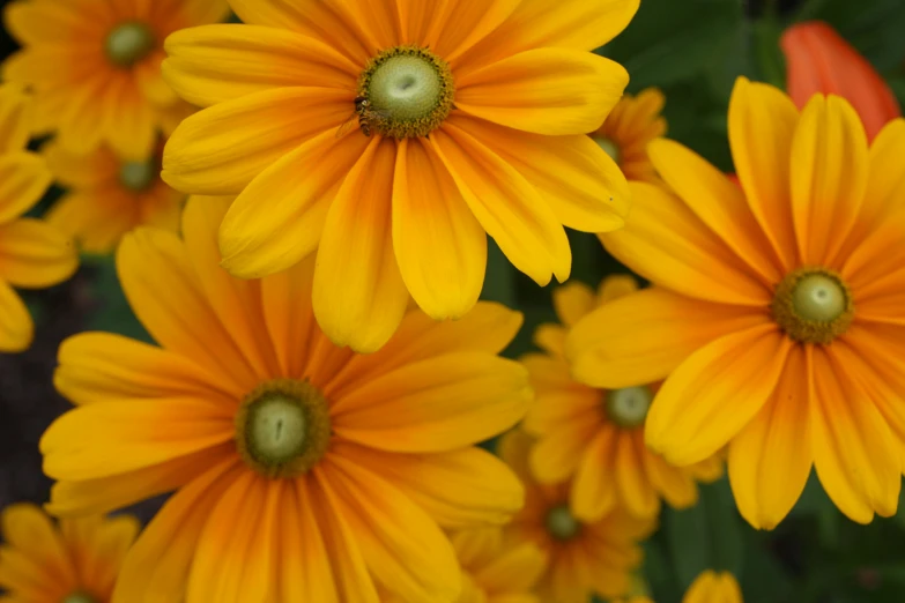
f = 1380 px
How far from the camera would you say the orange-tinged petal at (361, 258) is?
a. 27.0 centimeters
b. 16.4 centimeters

a. 27.0 centimeters

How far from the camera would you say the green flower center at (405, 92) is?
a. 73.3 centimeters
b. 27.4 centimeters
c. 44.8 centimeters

b. 27.4 centimeters

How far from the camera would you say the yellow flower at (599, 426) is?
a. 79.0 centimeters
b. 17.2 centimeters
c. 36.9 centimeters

c. 36.9 centimeters

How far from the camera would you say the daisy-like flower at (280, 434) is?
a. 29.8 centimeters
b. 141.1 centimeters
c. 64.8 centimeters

a. 29.8 centimeters

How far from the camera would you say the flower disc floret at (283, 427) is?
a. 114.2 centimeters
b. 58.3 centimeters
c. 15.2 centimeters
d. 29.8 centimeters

d. 29.8 centimeters

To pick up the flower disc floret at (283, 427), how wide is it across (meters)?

0.021 meters

